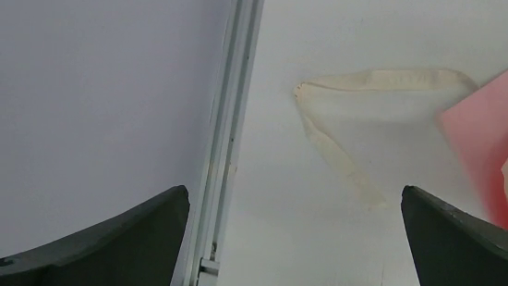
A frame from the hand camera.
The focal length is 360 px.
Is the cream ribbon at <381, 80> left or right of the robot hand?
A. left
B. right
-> B
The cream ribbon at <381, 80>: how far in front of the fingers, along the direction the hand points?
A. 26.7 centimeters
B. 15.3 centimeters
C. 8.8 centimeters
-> A
